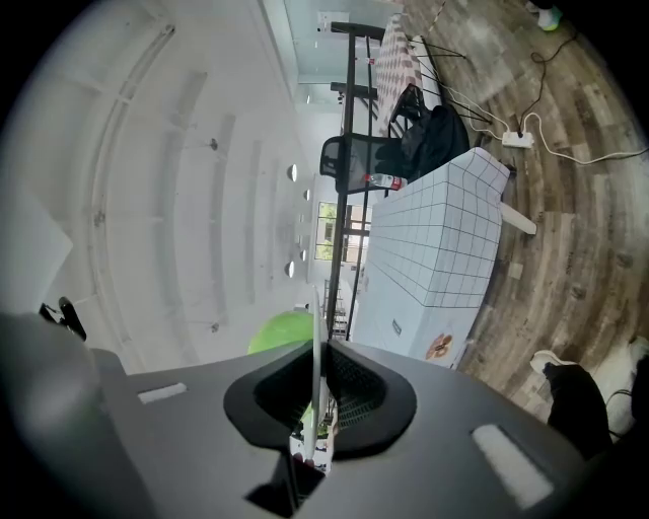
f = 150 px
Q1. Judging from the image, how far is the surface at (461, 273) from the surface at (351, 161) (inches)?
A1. That's roughly 39.5 in.

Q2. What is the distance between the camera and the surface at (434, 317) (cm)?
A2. It's about 43.6 cm away.

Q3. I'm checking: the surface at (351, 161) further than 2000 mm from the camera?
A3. no

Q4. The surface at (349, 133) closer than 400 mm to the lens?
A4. no

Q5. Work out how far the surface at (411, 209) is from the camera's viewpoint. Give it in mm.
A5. Around 555 mm.

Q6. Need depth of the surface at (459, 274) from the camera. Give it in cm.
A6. Approximately 40.7 cm.

